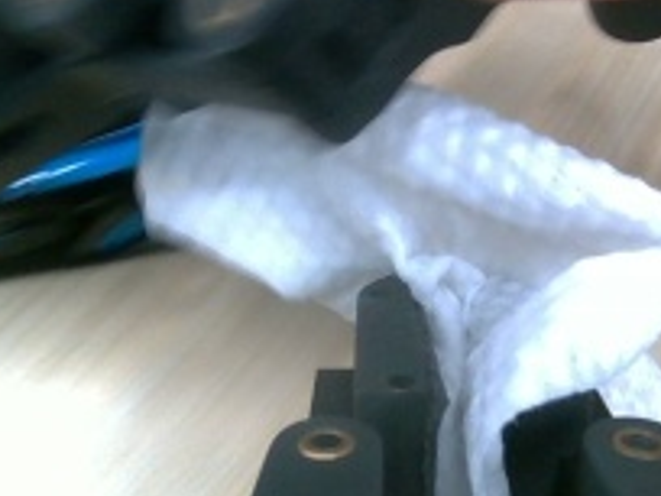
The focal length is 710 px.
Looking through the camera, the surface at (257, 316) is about 13 centimetres away.
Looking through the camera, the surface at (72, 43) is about 7 centimetres away.
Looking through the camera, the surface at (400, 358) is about 7 centimetres away.
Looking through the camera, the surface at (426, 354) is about 7 centimetres away.
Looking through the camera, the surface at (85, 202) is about 12 centimetres away.
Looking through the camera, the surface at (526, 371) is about 7 centimetres away.
